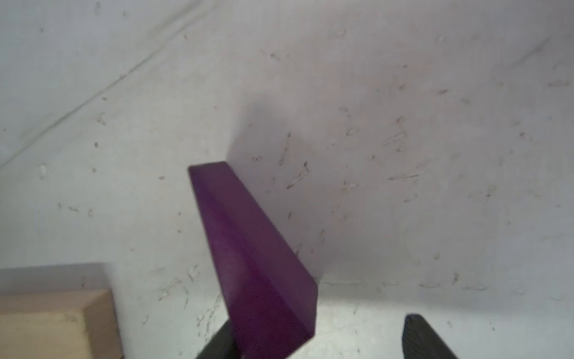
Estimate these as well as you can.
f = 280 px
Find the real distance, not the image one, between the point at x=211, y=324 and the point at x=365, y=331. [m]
0.064
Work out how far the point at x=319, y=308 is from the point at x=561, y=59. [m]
0.124
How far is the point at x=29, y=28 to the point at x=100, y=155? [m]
0.052
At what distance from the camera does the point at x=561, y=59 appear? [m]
0.085
